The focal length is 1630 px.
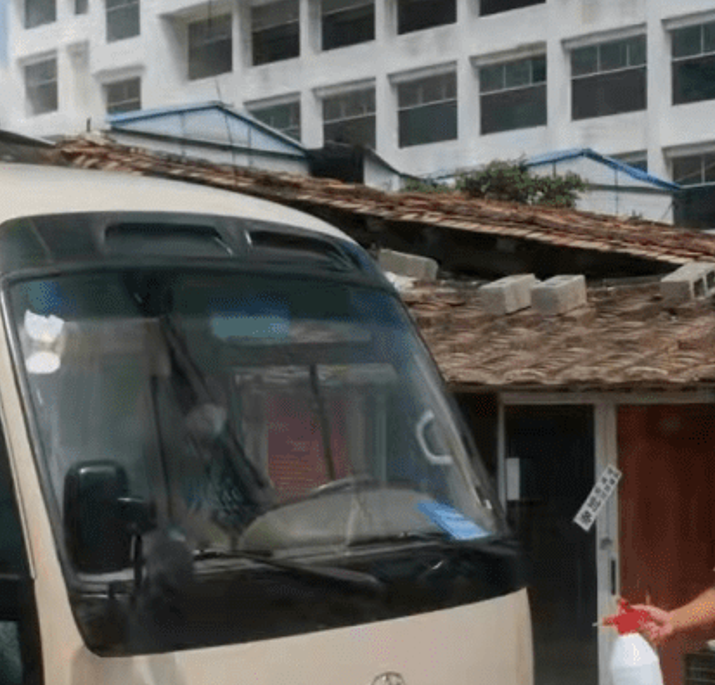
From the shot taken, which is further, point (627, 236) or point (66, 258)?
point (627, 236)

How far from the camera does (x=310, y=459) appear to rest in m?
4.88

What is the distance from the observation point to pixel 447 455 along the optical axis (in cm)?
527

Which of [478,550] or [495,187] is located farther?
[495,187]

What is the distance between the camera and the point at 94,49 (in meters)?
49.2

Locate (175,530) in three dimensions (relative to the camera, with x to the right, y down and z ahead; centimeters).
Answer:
(-49, 51, 441)

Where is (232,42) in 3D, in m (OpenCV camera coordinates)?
(-3.29, -7.98, 44.48)

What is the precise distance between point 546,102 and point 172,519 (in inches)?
1272

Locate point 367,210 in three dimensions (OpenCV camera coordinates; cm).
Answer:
(9, -111, 1380)

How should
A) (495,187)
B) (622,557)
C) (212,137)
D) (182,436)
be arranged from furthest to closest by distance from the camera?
1. (495,187)
2. (212,137)
3. (622,557)
4. (182,436)

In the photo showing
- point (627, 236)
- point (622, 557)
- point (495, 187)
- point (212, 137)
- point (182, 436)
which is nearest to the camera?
point (182, 436)

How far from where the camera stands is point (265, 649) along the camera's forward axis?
4413mm

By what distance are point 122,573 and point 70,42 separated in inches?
1927

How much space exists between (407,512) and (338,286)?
0.82 meters

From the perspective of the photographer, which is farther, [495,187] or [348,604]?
[495,187]

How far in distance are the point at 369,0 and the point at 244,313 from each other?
3650 cm

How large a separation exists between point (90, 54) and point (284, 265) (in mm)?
45763

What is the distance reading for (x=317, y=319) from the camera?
5226mm

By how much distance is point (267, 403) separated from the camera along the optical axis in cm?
489

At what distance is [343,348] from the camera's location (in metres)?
5.28

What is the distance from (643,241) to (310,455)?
32.8 feet

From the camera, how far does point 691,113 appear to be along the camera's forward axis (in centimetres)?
3299

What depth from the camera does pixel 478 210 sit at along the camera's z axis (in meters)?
14.5
